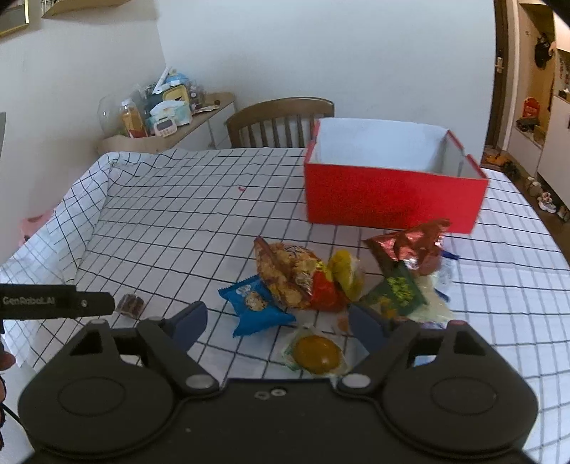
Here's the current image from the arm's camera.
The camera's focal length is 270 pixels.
**Question:** What's the distance to pixel (x=62, y=332) from the camera position? Report lengths in metres. Tell me briefly.
**Answer:** 0.306 m.

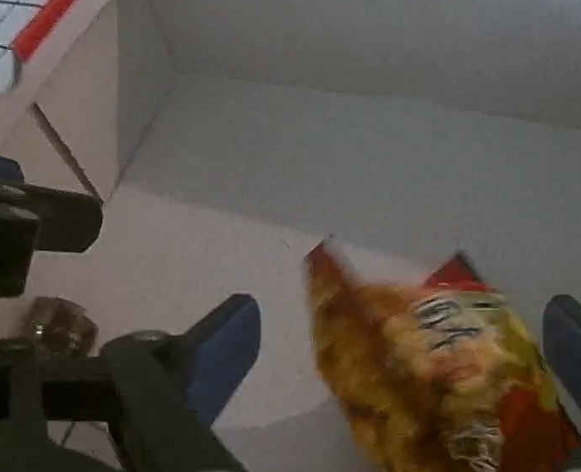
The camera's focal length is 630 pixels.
**Question:** What's the distance to pixel (x=61, y=56) from the camera position? Report lengths in metres. Tell me briefly.
**Answer:** 0.274 m.

